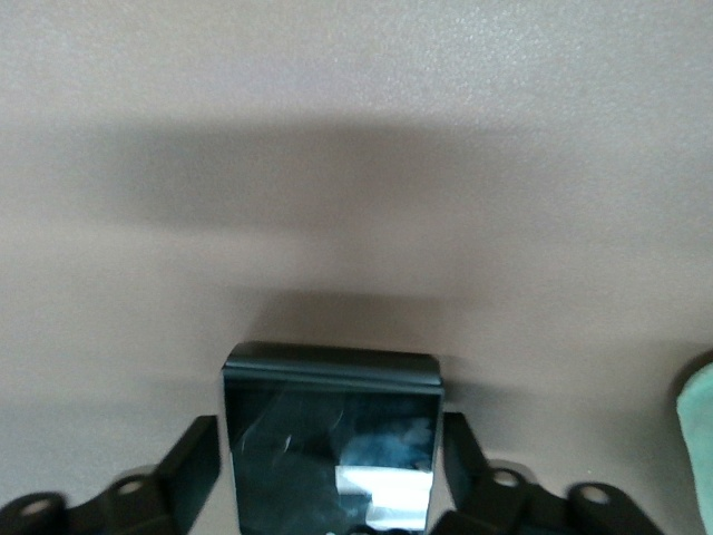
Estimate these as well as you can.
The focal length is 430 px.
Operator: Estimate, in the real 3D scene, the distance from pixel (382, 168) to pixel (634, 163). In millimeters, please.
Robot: Roughly 70 mm.
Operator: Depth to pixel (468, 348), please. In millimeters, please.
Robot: It's about 141 mm away.
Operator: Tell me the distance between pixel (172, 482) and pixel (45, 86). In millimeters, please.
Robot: My estimate is 119 mm.
